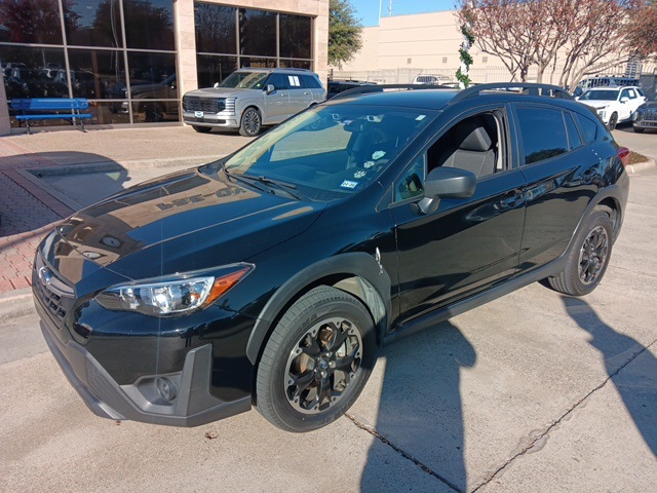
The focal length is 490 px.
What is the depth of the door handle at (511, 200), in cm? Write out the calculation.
Edge pixels: (499, 202), (524, 196)
Real span: about 15.0 cm
Span in pixels = sqrt((524 - 499)^2 + (202 - 196)^2) = 26 px
Depth = focal length * real span / span in pixels = 490 * 15.0 / 26 = 282.7 cm
